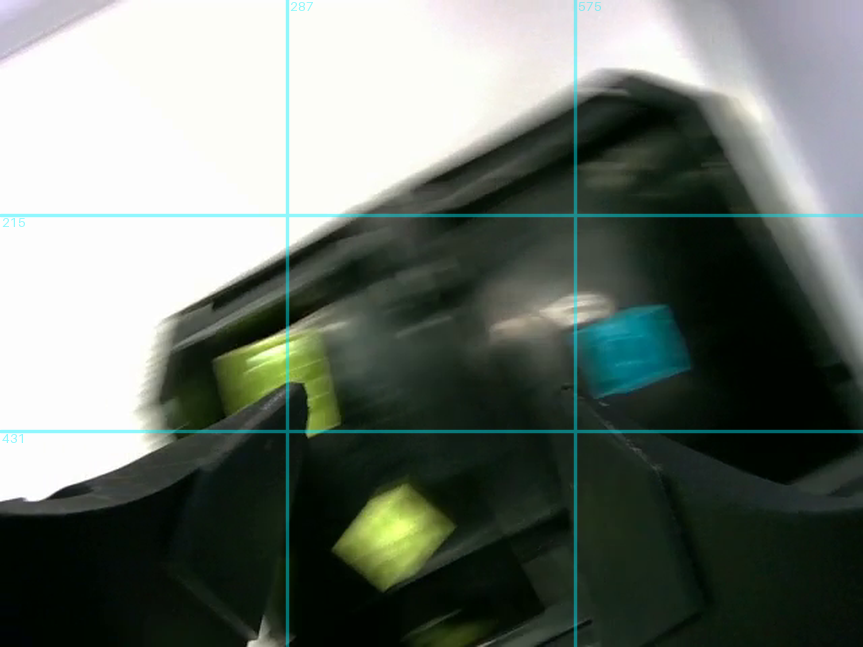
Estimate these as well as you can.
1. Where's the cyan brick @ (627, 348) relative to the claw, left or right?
Right
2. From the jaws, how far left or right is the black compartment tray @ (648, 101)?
3.5 inches right
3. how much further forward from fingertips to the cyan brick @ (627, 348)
About 3.0 inches
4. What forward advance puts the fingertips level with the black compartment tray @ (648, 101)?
About 4.9 inches
